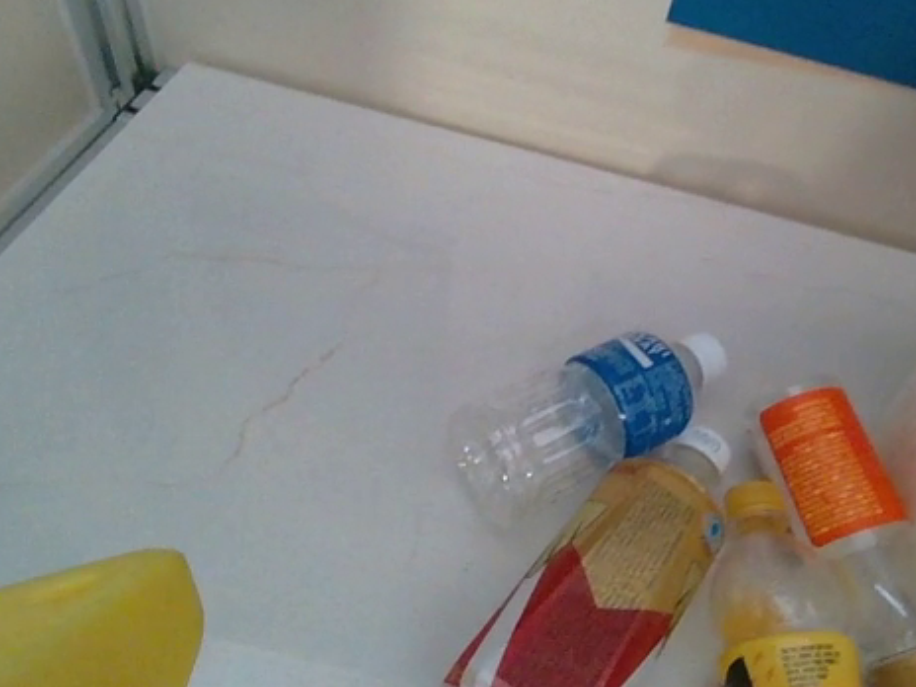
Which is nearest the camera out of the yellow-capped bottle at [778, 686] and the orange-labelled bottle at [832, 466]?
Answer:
The yellow-capped bottle
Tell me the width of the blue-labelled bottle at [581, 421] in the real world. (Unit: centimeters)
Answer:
5.7 cm
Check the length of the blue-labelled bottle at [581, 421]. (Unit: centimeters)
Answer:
16.1 cm
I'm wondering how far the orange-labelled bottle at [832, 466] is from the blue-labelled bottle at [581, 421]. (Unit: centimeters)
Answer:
12.9 cm
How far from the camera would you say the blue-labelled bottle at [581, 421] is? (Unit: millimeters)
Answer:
378 mm
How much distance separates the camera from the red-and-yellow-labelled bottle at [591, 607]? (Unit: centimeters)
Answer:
31.6 cm
